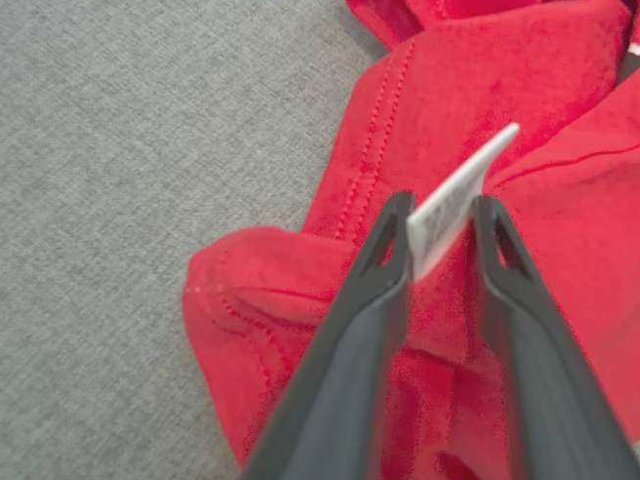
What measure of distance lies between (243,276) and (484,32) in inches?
3.41

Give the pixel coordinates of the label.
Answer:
[460, 190]

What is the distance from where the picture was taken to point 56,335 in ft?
0.399

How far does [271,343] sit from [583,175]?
83mm

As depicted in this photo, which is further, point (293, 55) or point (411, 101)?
point (293, 55)

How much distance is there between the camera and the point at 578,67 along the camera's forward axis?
0.394 feet

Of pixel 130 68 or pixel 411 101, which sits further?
pixel 130 68

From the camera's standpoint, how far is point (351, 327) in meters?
0.073

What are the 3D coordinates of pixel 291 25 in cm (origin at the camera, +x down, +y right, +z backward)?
(-7.0, -1.0, -15.5)

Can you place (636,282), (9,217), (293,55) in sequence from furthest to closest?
1. (293,55)
2. (9,217)
3. (636,282)

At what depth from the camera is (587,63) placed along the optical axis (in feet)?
0.396

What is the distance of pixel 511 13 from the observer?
0.119 meters

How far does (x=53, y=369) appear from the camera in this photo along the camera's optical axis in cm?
11.9

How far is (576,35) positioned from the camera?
119 mm

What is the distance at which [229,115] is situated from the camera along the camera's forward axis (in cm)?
14.2

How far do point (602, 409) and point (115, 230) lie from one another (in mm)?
114

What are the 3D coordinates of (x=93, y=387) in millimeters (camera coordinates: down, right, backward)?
(31, -48, -118)

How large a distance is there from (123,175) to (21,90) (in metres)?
0.038
